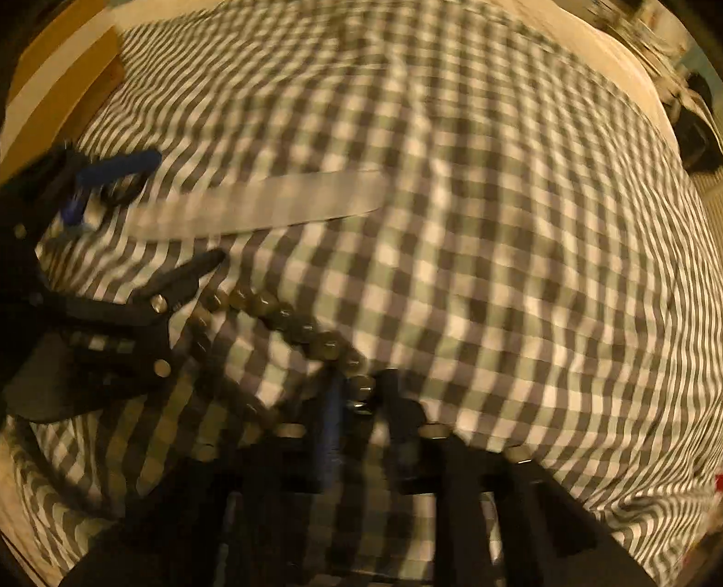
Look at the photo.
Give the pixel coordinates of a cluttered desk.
I don't see a cluttered desk.
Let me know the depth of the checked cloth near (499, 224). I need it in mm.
Depth: 119 millimeters.
